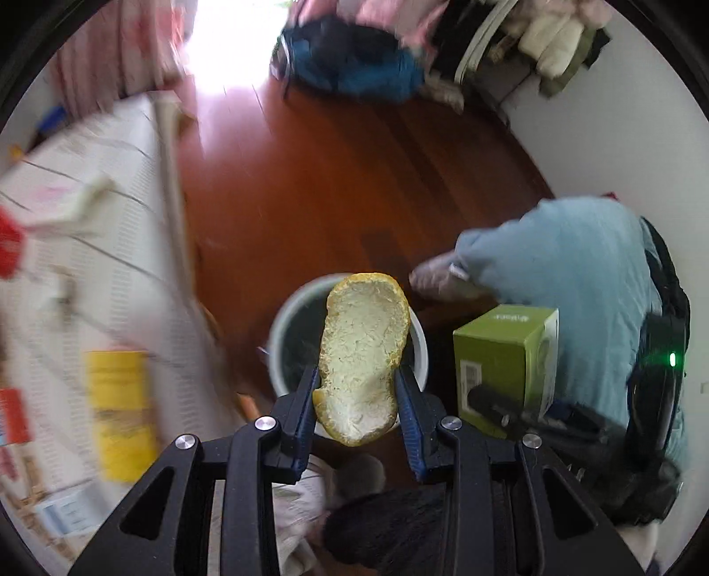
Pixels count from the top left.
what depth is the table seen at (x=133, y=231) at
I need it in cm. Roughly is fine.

I'd estimate 17 cm.

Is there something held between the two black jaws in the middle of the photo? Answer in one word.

Yes

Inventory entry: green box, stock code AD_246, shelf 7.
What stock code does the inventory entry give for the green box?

The stock code for the green box is AD_246.

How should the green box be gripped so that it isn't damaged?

Hold it by two opposite sides with light, even pressure so that it isn't crushed.

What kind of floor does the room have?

Reddish-brown wooden floor

